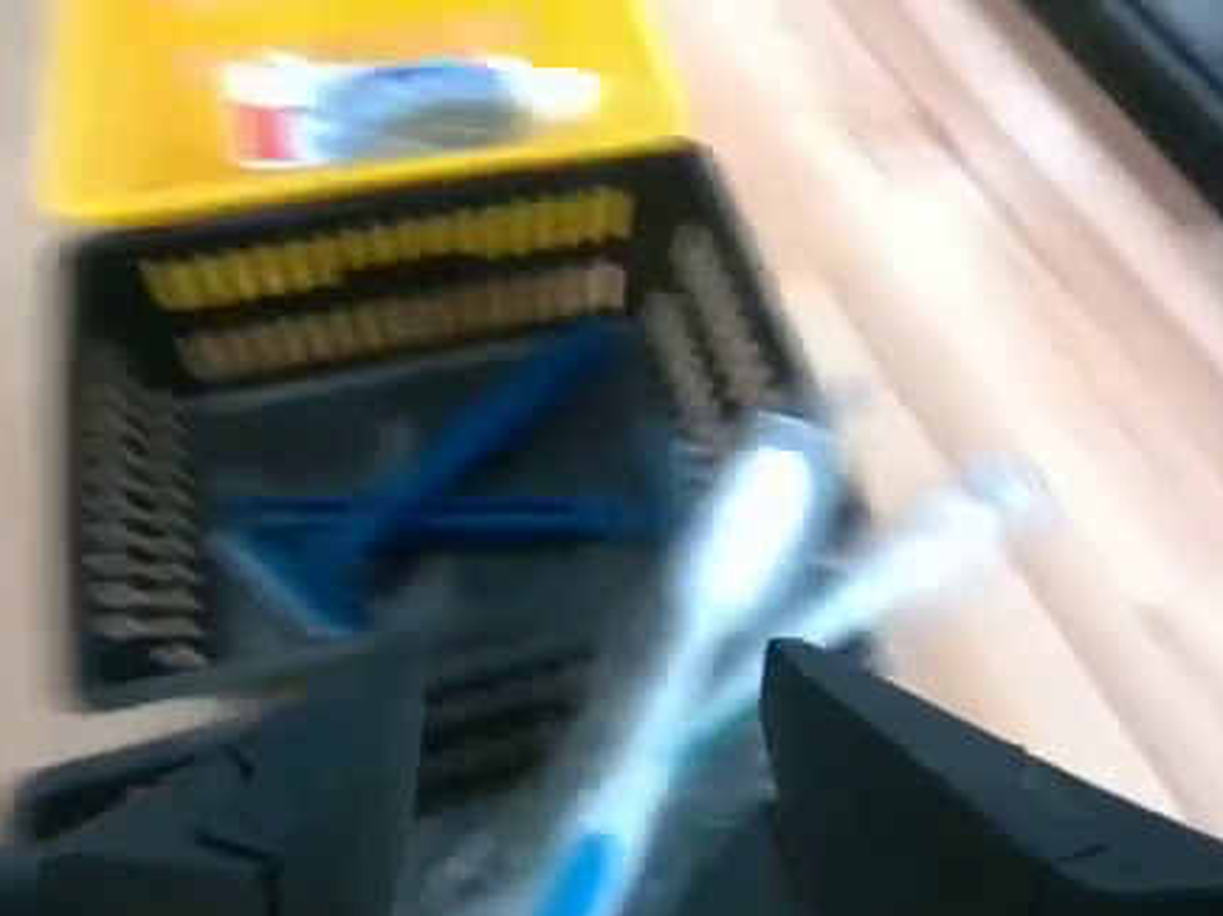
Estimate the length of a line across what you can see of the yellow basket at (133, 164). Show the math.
Actual span: about 15.4 cm
Edges: (43, 112), (680, 112)
Span in pixels = 680 - 43 = 637 px
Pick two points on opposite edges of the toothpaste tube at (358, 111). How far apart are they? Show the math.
Actual span: about 10.2 cm
Edges: (226, 111), (590, 111)
Span in pixels = 590 - 226 = 364 px
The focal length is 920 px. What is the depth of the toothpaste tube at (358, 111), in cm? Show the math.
Depth = focal length * actual span / span in pixels = 920 * 10.2 / 364 = 25.8 cm
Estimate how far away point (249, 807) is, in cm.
6.5
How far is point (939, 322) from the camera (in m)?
0.27
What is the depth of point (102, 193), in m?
0.23
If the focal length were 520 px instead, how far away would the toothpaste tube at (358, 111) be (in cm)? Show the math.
Depth = focal length * actual span / span in pixels = 520 * 10.2 / 364 = 14.6 cm
